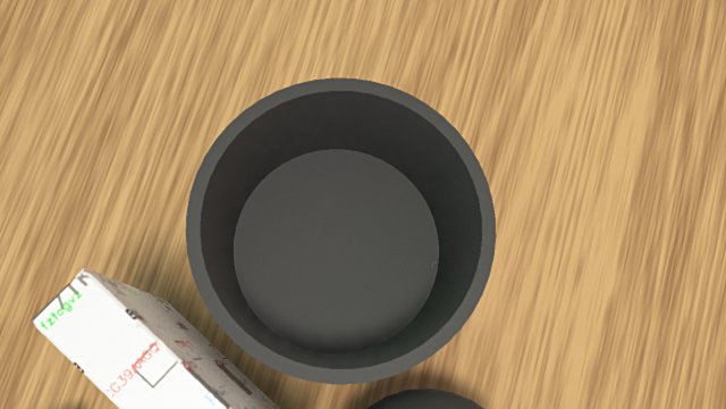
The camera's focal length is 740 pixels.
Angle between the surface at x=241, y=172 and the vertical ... 5°
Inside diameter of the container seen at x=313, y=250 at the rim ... 9.2 cm
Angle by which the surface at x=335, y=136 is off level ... 85°
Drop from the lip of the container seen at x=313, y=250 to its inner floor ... 5.4 cm
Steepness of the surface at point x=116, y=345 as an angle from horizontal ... 0°
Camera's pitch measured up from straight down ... 12°
